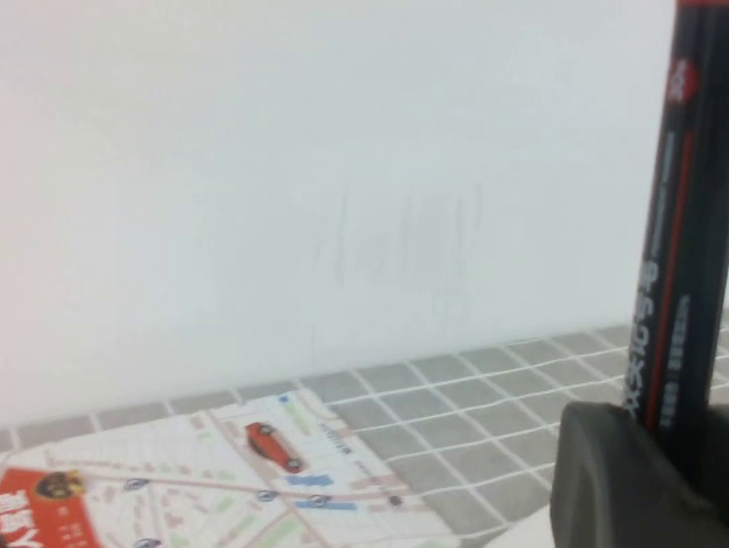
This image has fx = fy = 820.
which of point 255,326 and the pen at pixel 686,214 does the camera see from farther away
Tell me briefly. Point 255,326.
which of point 470,510 and point 543,237 does the camera see from farther away
Tell me briefly. Point 543,237.
which of point 207,276 and point 78,36 does the camera see from farther away
Tell me briefly. Point 207,276.
How far is point 410,22 from where the picture was taken? A rough figure will do. Tell me briefly. The camera is 0.56 meters from point 410,22.
Tell me how far into the scene point 241,267 sits, measured from the camera. A rough figure will do. Tell me briefly. About 0.58 meters.
